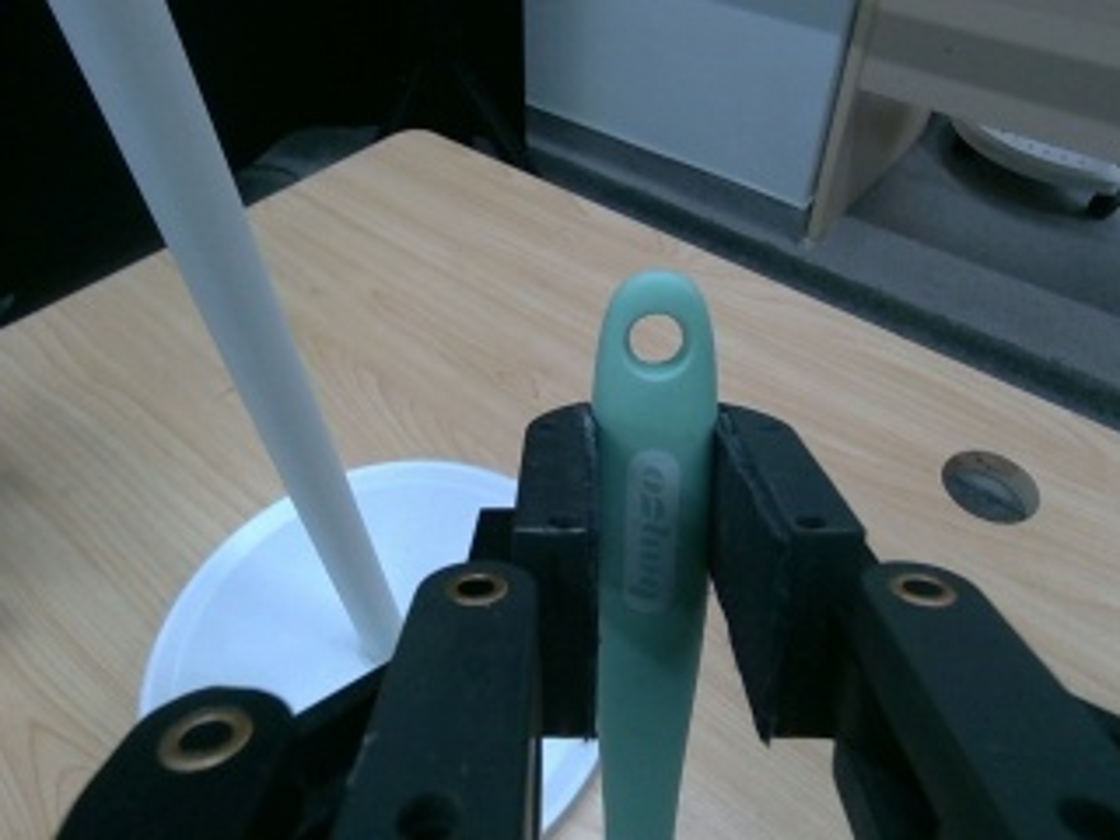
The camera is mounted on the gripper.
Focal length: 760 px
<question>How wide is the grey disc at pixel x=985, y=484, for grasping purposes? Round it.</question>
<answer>0.05 m</answer>
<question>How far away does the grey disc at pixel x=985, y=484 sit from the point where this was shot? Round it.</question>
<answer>0.42 m</answer>
